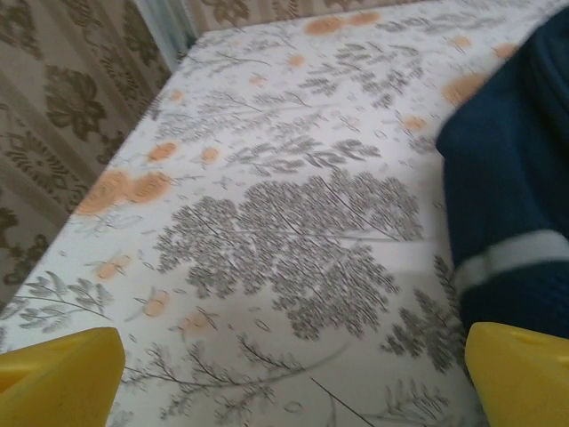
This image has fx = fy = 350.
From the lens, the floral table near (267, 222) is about 0.206 metres away.
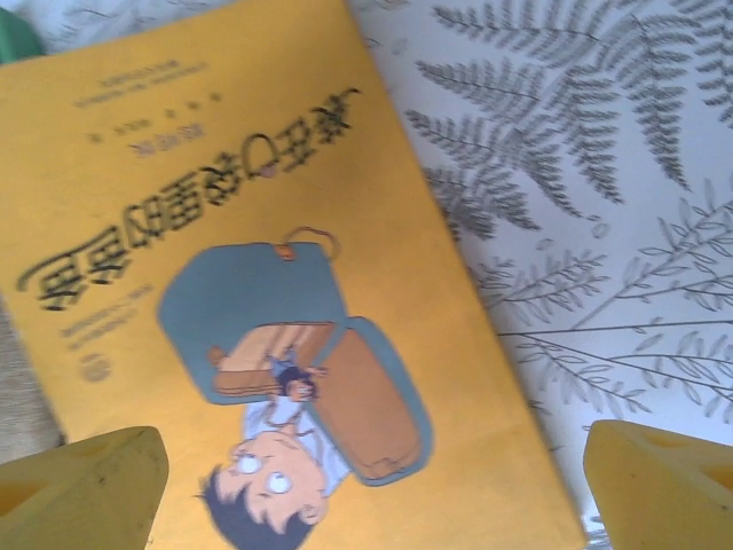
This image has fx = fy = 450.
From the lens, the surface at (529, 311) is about 0.145 metres away.
